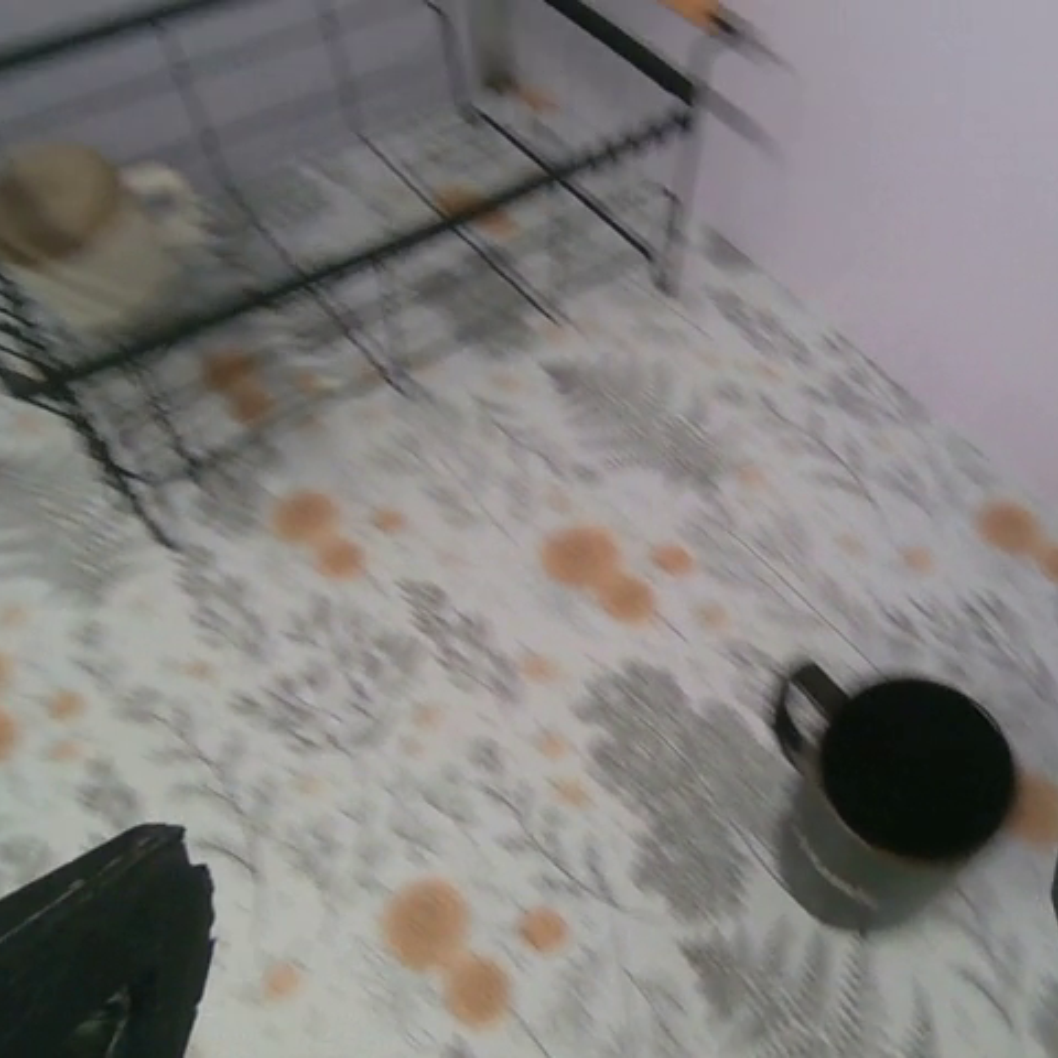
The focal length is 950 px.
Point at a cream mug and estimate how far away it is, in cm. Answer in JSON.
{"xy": [89, 225], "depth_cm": 57.9}
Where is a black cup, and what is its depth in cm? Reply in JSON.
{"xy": [907, 770], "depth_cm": 43.9}
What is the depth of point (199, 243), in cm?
73.1
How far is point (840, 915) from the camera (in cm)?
42.7
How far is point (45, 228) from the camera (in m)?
0.57
